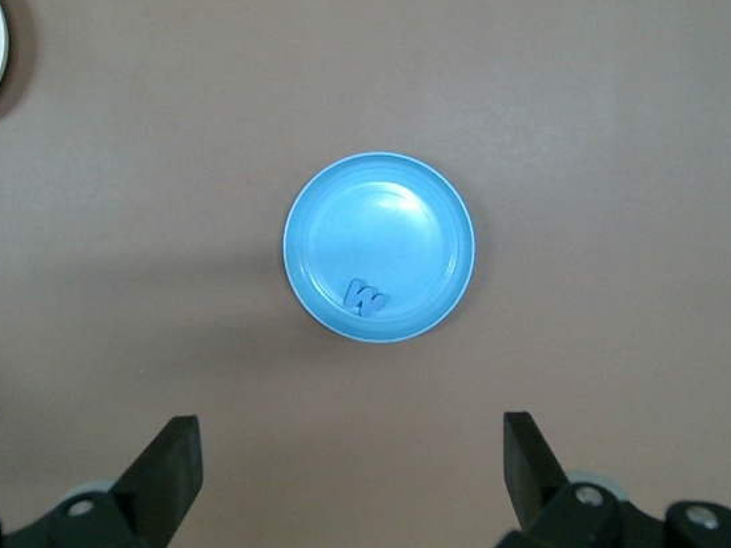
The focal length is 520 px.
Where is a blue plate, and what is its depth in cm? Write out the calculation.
Position in the image: (420, 213)
Edge pixels: (311, 180), (445, 314)
Span in the image = √((445 - 311)² + (314 - 180)²) = 190 px
Real span ≈ 19.7 cm
Depth = focal length · real span / span in the image = 520 · 19.7 / 190 = 53.9 cm
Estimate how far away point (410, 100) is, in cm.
54.2
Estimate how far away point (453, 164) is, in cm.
54.6
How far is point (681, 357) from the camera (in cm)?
55.3
